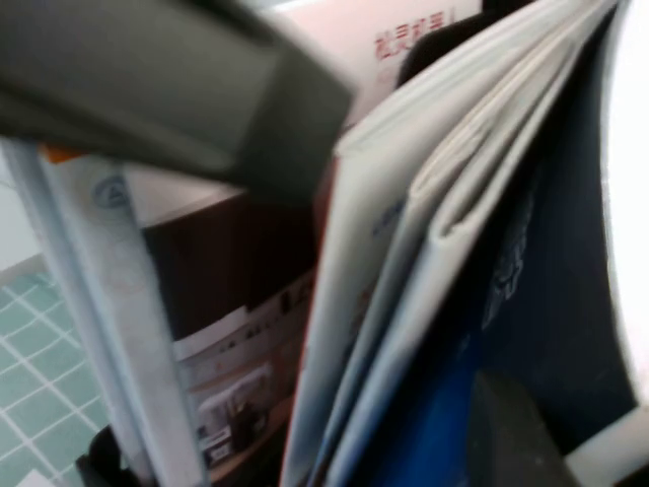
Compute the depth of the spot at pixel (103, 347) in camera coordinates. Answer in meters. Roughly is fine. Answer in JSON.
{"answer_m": 0.25}
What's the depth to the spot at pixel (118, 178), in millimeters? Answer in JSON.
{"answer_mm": 202}
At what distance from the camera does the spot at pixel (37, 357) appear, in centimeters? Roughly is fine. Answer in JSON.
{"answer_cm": 52}
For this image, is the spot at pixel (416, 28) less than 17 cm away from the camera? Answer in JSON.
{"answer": false}
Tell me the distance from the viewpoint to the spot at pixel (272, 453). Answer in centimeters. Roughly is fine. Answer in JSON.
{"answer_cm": 31}
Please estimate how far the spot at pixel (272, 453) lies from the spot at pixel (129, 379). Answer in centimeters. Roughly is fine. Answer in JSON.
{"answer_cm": 10}
